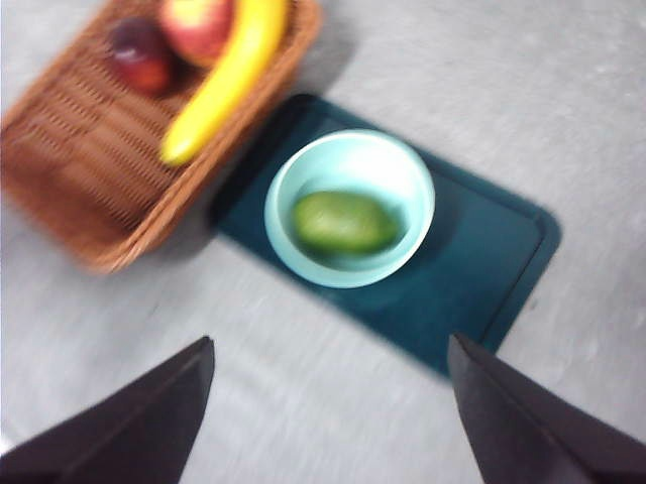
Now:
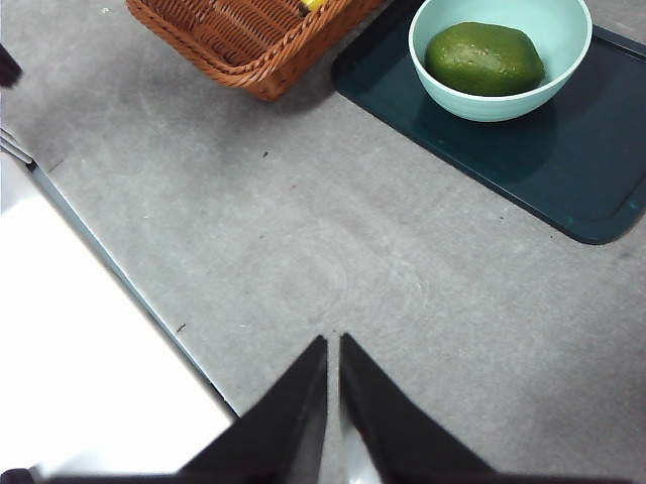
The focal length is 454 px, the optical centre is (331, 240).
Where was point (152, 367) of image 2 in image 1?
out of view
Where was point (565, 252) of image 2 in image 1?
[433, 397]
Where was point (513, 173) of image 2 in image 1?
[384, 320]
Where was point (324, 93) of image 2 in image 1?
[204, 239]
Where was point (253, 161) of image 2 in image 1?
[141, 322]
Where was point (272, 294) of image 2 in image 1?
hidden
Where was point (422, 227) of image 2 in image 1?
[309, 381]
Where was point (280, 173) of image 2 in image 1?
[170, 333]
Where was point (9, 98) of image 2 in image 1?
out of view
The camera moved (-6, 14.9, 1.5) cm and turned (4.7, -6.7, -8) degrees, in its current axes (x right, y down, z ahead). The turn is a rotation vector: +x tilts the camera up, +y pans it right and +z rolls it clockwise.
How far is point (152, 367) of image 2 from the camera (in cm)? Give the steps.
Same point in image 1: out of view, so can't triangulate
Depth ≈ 33.7 cm
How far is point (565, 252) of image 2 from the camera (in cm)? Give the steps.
Same point in image 1: (433, 397)
Lens distortion: small
Without the rotation = (433, 397) rotated by (-4.7, 6.7, 8) degrees = (468, 463)
Parallax in y = 463 − 252 = 211 px
Pixels from centre = 463 − 240 = 223 px
Depth = (focal length × move down − pixels from centre × move ahead) ÷ parallax = (454 × 14.9 − 223 × 1.5) ÷ 211 = (6764.6 − 334.5) ÷ 211 = 6430.1 ÷ 211 = 30.5 cm
